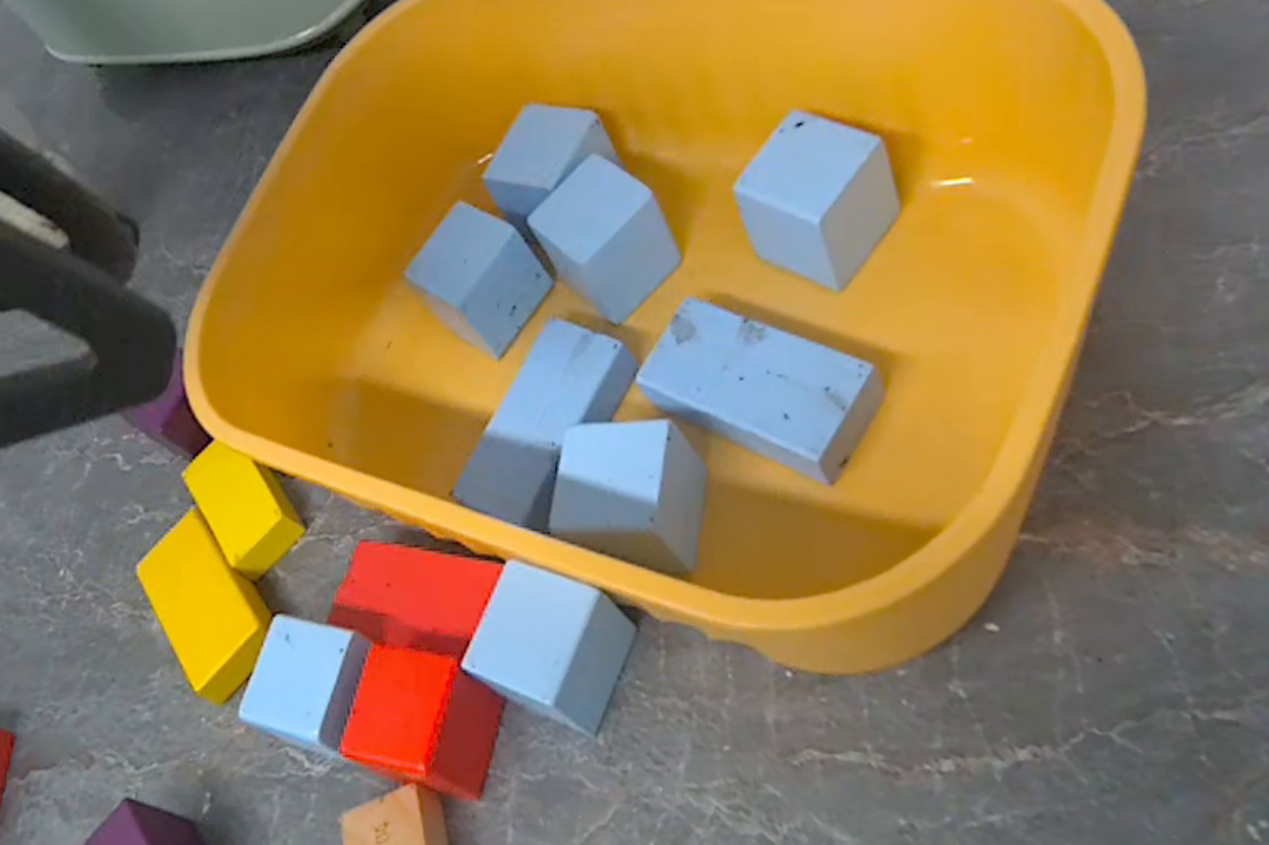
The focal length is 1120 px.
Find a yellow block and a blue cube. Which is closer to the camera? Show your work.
Yellow block: at (208, 609), depth ≈ 36.0 cm
Blue cube: at (819, 193), depth ≈ 29.8 cm
Comparison: 29.8 < 36.0
Closer: blue cube
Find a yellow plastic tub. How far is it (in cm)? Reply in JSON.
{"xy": [963, 55], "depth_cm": 28.3}
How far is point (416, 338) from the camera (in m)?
0.386
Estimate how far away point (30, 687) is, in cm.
40.3
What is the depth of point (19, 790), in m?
0.383
